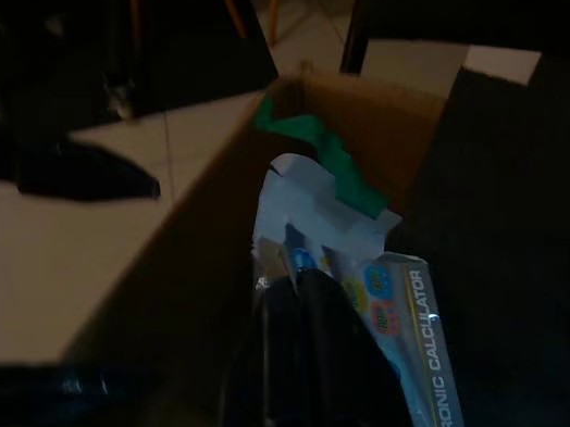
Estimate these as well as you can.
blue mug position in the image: Not found.
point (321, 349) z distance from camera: 73 millimeters.
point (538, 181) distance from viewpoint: 280 millimeters.
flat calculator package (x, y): (416, 337)
